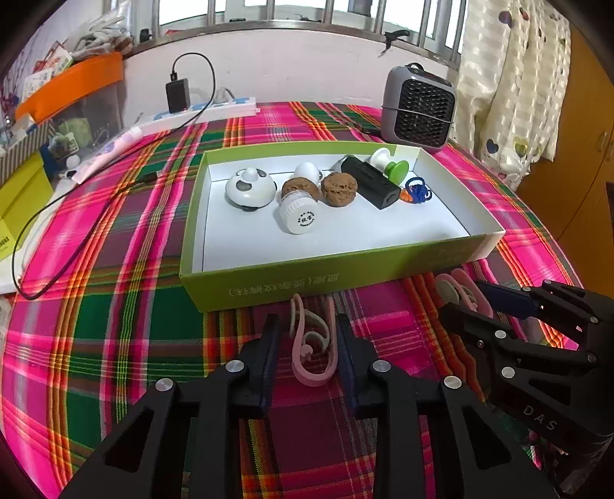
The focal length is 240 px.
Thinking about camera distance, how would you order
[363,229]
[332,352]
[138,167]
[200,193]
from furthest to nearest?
[138,167] > [363,229] > [200,193] > [332,352]

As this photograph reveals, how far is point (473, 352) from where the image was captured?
120 millimetres

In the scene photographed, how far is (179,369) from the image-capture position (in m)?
0.106

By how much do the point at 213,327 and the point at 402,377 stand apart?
102 millimetres

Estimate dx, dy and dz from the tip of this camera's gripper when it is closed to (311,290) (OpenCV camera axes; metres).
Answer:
(0.002, -0.018, 0.004)

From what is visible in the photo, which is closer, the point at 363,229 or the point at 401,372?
the point at 401,372

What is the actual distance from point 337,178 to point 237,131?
0.734 ft

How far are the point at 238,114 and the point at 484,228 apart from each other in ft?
1.370

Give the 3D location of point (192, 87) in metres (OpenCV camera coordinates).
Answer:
(-0.277, -0.419, 0.407)

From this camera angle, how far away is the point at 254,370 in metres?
0.077

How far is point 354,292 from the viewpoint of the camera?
5.76 inches

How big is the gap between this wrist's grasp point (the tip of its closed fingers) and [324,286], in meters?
0.023

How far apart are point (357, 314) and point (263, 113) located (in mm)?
419

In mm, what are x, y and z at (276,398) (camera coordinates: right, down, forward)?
(-15, 68, 103)

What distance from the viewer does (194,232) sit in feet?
0.449

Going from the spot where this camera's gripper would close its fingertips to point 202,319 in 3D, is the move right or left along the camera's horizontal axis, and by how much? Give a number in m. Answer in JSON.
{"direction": "left", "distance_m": 0.061}

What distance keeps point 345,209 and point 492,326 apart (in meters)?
0.146

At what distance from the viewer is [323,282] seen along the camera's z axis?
131 mm

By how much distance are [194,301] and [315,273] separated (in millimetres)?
67

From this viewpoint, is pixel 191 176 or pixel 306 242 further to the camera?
pixel 191 176

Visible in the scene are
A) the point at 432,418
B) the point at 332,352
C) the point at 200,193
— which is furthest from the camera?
the point at 200,193

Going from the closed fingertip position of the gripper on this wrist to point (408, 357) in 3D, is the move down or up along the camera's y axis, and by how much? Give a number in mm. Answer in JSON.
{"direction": "down", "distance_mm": 21}

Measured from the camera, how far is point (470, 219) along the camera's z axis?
18.9 cm

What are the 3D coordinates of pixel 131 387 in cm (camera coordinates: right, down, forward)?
(-10.1, 7.2, 9.2)

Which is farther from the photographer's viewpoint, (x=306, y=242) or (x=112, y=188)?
(x=112, y=188)

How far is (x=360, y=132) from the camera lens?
34.1cm

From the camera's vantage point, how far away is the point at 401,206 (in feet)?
0.686
